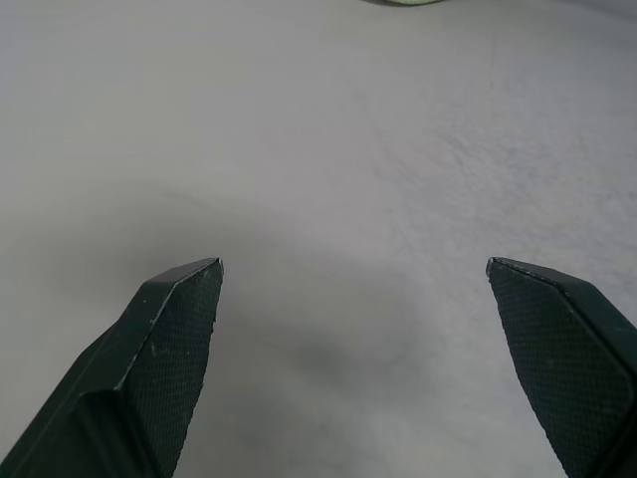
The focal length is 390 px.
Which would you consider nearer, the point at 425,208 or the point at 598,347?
the point at 598,347

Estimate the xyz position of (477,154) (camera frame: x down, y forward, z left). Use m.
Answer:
(-0.046, 0.206, -0.084)

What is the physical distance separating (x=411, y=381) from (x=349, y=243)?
5.8cm

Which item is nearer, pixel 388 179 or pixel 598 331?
pixel 598 331

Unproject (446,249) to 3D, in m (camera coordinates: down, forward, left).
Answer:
(0.004, 0.167, -0.055)

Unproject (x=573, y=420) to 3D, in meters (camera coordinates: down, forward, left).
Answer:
(0.032, 0.068, -0.045)

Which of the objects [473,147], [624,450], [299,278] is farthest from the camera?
[473,147]

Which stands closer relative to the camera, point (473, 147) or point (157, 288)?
point (157, 288)

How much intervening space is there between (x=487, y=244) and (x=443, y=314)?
4.5 centimetres

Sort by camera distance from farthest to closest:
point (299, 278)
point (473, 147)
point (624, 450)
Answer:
point (473, 147) → point (299, 278) → point (624, 450)

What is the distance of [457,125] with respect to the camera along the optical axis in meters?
0.218

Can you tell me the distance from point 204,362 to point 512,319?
72 millimetres

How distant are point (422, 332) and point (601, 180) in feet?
0.472

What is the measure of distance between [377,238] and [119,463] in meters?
0.124

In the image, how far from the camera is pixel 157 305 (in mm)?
69

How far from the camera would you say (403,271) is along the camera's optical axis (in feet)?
0.512

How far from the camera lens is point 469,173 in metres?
0.197

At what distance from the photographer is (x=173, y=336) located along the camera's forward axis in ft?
0.235

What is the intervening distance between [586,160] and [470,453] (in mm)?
177

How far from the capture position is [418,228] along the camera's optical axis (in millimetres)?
171

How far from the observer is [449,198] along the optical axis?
0.185 metres

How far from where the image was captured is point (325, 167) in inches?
7.35

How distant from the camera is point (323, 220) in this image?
16.6 cm
